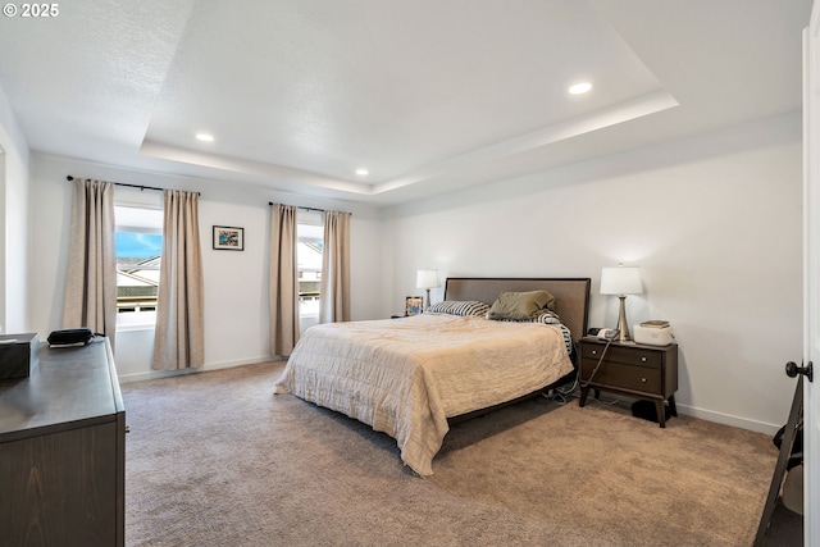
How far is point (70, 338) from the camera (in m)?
2.156
